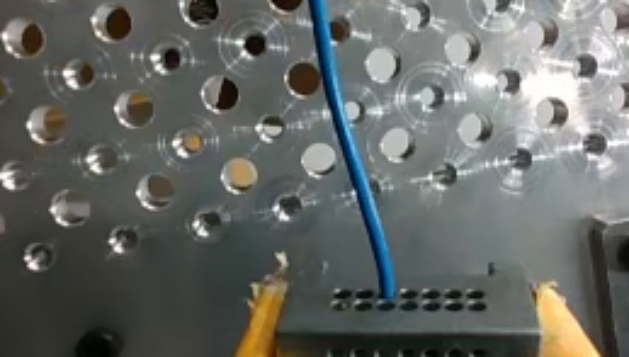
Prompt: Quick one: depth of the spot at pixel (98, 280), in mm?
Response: 186 mm.

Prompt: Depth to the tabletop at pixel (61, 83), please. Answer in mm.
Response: 179 mm.

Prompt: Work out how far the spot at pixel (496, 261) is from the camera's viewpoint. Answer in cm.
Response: 19 cm.

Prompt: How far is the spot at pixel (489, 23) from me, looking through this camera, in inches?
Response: 7 in.

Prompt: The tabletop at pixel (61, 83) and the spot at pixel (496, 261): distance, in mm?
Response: 115 mm.

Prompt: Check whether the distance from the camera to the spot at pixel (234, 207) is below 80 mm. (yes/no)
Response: No.

